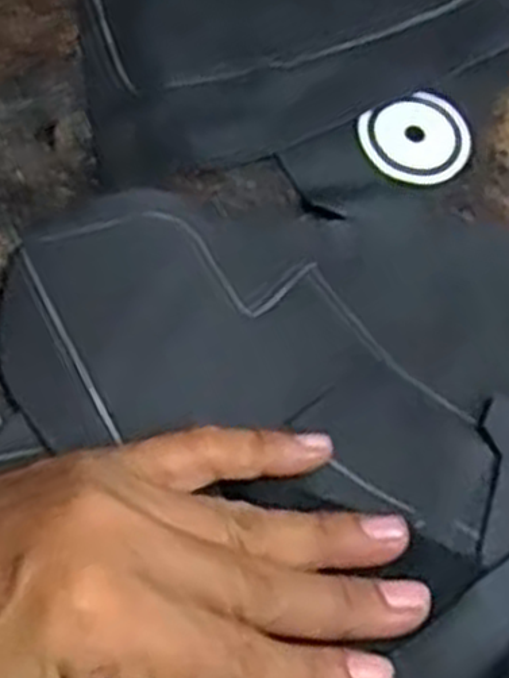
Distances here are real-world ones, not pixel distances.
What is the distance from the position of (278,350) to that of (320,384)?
0.057 ft

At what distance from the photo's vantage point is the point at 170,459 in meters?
0.296

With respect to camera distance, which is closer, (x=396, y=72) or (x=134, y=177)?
(x=134, y=177)

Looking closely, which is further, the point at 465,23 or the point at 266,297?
the point at 465,23

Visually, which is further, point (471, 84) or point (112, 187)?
point (471, 84)

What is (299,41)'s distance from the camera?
38.9 centimetres

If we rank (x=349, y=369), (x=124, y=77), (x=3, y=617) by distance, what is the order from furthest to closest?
(x=124, y=77) → (x=349, y=369) → (x=3, y=617)

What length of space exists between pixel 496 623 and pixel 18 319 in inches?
6.61

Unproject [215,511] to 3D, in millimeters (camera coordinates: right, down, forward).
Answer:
(-10, 45, 290)

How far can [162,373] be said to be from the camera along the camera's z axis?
0.334 m

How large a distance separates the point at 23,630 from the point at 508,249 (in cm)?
20.8

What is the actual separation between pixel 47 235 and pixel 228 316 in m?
0.065

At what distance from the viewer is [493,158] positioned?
380mm

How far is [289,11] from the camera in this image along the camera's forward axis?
1.295 feet

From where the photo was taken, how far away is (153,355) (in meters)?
0.336

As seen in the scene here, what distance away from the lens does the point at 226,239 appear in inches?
13.96

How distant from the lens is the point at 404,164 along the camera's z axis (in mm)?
375

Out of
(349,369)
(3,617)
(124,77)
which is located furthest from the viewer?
(124,77)

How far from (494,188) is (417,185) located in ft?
0.092

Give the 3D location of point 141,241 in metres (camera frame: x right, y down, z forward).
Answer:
(-0.037, -0.032, 0.345)

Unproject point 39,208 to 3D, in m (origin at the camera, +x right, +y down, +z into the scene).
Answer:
(-0.073, -0.044, 0.359)

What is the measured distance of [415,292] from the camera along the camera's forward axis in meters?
0.351

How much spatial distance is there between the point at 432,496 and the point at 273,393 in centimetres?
5.8
